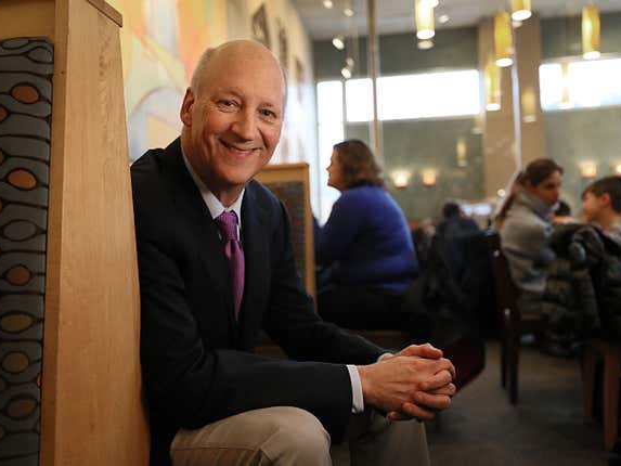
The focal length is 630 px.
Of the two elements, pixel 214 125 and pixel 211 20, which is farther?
pixel 211 20

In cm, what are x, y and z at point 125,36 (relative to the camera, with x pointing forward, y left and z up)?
(295, 87, 93)

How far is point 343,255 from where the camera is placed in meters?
3.11

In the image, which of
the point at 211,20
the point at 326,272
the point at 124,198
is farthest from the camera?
the point at 211,20

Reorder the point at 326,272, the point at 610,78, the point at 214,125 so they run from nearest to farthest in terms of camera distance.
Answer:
1. the point at 214,125
2. the point at 326,272
3. the point at 610,78

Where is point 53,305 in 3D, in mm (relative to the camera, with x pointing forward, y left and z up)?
(848, 348, -98)

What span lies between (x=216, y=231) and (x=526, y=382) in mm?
3191

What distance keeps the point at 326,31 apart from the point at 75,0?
9.63 metres

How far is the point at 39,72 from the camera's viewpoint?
88 centimetres

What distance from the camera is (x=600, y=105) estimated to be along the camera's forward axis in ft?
33.5

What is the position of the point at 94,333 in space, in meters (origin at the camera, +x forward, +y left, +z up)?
(0.93, 0.32, -0.15)

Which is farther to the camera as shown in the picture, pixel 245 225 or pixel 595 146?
pixel 595 146

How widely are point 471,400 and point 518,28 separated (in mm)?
8283

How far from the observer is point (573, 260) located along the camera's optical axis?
8.65 feet

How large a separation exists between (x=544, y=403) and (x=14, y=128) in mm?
3186

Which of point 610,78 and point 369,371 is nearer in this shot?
point 369,371

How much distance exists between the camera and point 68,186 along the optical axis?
88cm

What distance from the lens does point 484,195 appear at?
34.1ft

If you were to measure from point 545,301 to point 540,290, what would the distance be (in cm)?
69

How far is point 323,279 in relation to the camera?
10.8ft

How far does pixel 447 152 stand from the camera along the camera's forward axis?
10635 millimetres

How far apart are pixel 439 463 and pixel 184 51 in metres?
2.76

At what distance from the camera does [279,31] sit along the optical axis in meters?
7.54
